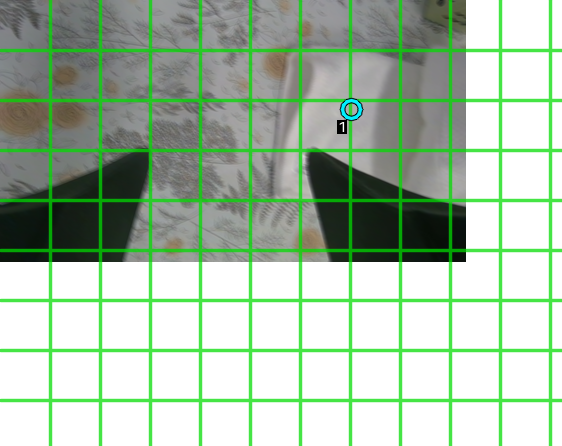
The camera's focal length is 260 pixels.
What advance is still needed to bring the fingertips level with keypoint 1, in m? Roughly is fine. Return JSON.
{"answer_m": 0.15}
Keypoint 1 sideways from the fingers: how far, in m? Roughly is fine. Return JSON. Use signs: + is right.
{"right_m": 0.16}
